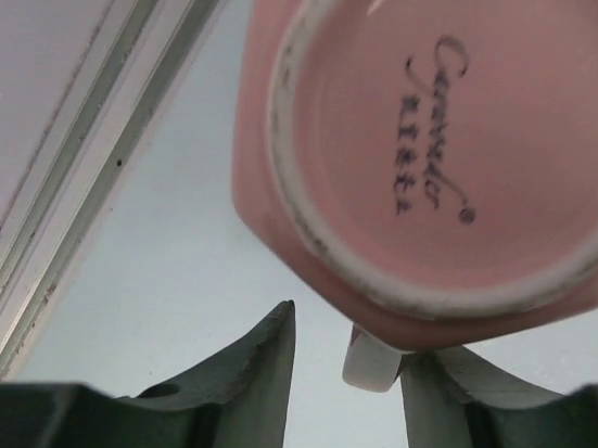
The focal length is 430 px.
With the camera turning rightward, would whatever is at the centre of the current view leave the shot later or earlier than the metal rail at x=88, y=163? Later
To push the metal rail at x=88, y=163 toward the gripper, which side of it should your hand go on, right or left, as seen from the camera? Left
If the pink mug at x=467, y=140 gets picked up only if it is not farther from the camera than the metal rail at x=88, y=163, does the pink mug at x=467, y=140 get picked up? Yes
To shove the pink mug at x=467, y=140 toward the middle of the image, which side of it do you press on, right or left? Right
